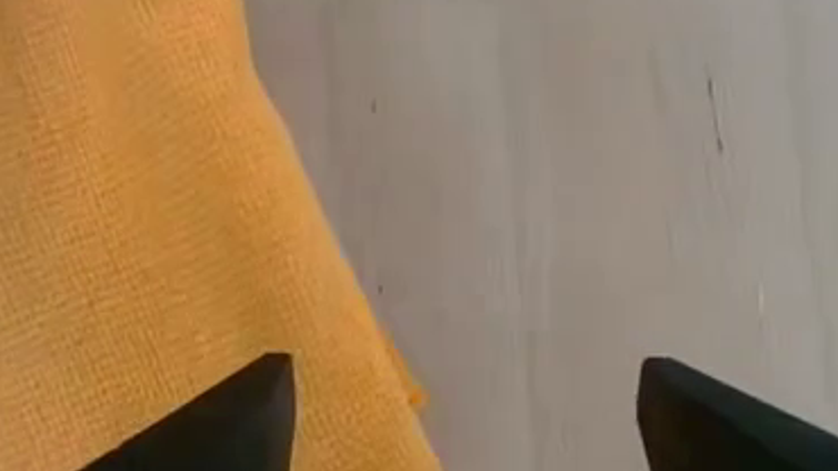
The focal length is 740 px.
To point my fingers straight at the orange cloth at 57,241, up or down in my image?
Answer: Up, in the camera frame.
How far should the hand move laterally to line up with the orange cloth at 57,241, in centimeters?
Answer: Around 7.9 cm left.
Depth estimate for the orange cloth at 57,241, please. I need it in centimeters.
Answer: Estimated at 14.0 cm.
